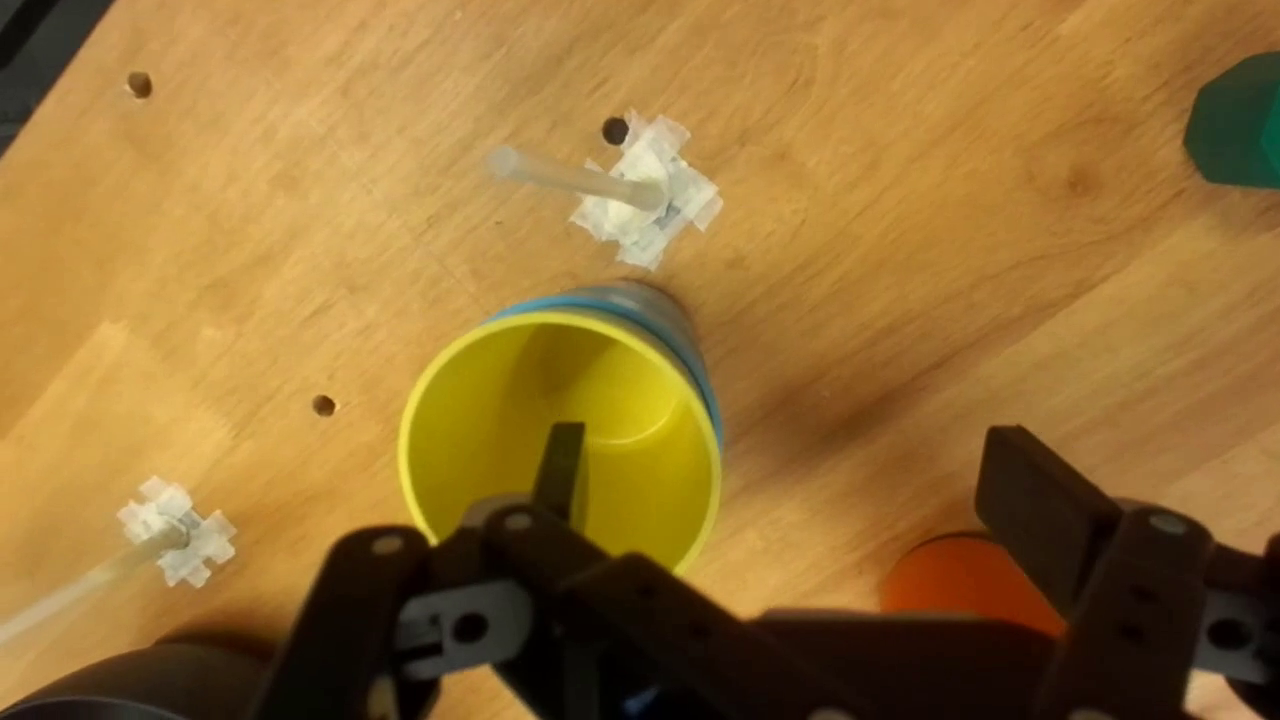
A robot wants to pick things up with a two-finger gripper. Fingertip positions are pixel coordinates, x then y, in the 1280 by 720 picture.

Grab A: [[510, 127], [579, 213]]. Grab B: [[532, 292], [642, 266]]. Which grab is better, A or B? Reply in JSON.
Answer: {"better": "A", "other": "misses"}

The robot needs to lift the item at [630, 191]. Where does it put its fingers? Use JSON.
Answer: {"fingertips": [[556, 235], [599, 116]]}

